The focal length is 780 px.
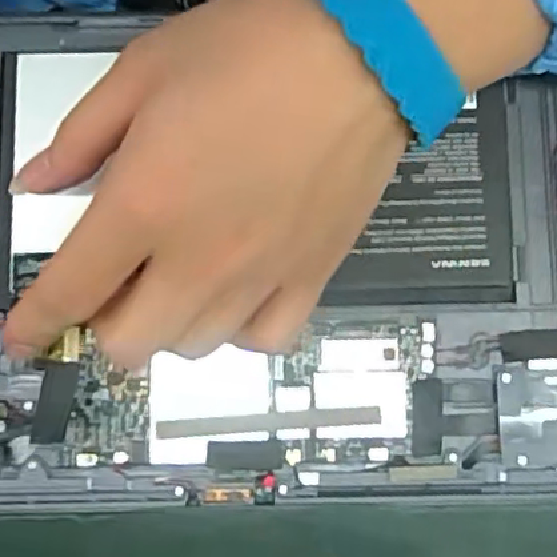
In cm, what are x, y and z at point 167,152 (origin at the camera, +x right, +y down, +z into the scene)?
(-2.9, -3.3, 20.3)

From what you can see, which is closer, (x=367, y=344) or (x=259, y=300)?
(x=259, y=300)

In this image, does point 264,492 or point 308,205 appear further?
point 264,492

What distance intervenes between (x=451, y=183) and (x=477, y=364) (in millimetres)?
62

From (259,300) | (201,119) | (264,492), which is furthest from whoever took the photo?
(264,492)

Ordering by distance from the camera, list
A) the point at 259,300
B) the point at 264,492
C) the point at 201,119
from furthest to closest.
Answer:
1. the point at 264,492
2. the point at 259,300
3. the point at 201,119

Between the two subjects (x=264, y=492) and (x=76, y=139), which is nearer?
(x=76, y=139)

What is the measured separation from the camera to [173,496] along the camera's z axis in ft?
0.87

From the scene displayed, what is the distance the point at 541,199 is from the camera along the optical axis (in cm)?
26.8

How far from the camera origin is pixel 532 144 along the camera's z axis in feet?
0.88

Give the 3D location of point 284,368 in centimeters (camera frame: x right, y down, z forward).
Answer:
(0.2, 3.0, 26.7)

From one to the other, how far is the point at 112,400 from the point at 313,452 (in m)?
0.07

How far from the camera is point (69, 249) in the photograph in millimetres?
211

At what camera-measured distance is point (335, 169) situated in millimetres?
211

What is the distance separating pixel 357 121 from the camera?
0.679 feet

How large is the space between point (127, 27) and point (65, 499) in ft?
0.53

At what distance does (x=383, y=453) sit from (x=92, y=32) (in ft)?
0.58

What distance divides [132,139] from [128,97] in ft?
0.07

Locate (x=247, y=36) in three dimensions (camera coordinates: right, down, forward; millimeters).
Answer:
(-8, -64, 203)

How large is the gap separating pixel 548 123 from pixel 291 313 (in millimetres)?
116

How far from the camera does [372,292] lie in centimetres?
26.8

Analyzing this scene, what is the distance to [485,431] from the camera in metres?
0.26

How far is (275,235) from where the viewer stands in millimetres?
212
